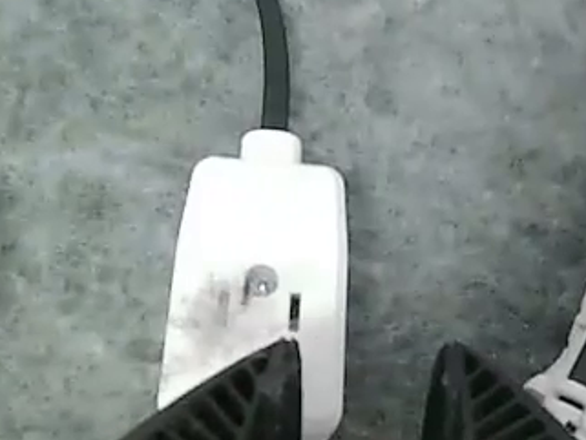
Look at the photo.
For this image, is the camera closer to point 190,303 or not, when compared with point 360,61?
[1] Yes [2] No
1
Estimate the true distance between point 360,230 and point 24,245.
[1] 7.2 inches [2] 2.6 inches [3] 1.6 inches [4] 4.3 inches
2
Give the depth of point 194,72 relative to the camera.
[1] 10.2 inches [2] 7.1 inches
2
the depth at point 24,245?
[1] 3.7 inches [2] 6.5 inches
2
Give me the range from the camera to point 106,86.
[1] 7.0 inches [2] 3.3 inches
1
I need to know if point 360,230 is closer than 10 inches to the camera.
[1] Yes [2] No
1
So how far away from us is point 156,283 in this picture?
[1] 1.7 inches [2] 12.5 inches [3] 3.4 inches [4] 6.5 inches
4
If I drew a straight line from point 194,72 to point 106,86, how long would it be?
0.7 inches.
